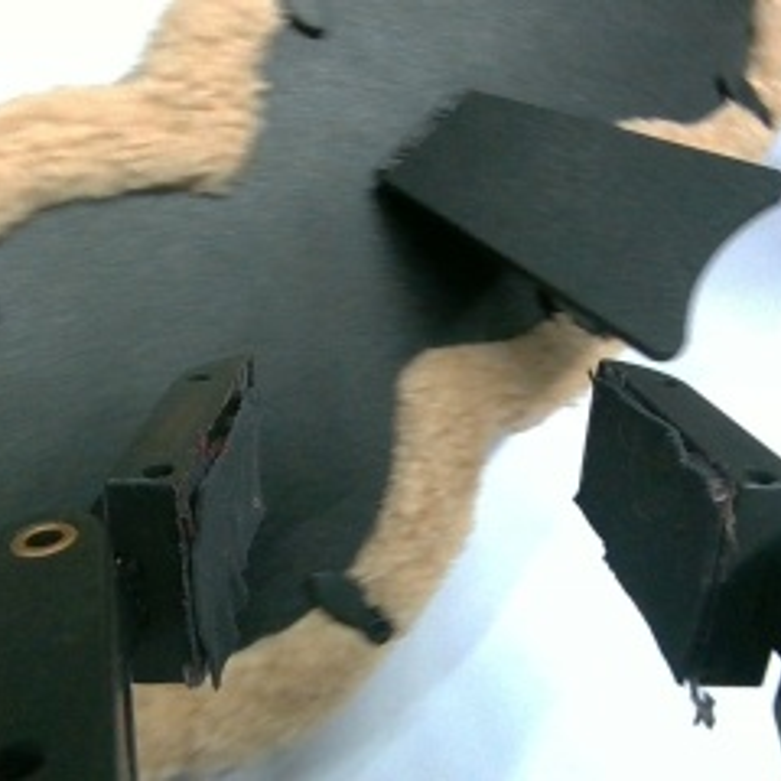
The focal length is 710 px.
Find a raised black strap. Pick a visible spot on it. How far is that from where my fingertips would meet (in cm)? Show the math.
Where the fingertips would meet: at (418, 437), depth ≈ 11.4 cm
Raised black strap: at (597, 209), depth ≈ 13.9 cm
Ahead = object depth − fingertip depth = 13.9 − 11.4 = 2.5 cm
Right of the fingertips ≈ 3.7 cm
Down from the fingertips ≈ -4.3 cm
Total distance = √(ahead² + right² + down²) = √(2.5² + 3.7² + (-4.3)²) = 6.2 cm
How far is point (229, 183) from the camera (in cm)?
13.4
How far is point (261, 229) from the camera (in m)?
0.14
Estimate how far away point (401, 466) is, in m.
0.14
